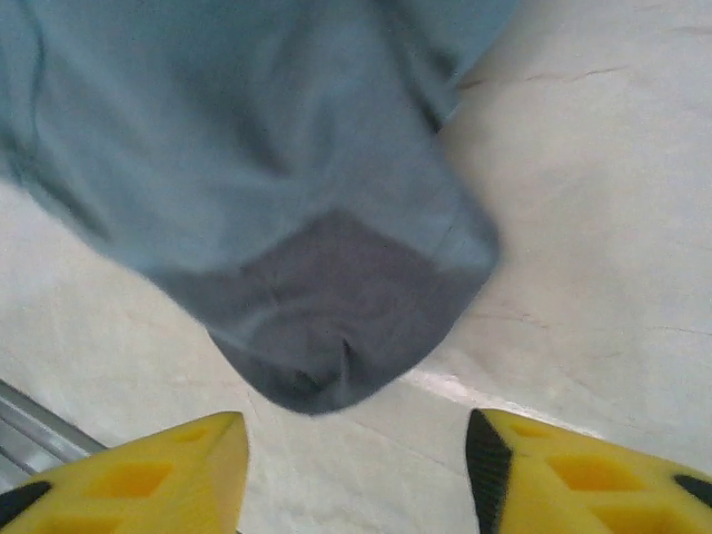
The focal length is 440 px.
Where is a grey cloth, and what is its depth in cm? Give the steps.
Position in the image: (325, 273)
Opposite edges: (45, 206), (478, 206)
Span in pixels = 478 − 45 = 433 px
True span ≈ 16.4 cm
Depth = focal length × true span ÷ span in pixels = 440 × 16.4 ÷ 433 = 16.7 cm
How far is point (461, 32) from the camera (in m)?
0.136
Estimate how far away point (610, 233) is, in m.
0.140
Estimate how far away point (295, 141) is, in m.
0.159
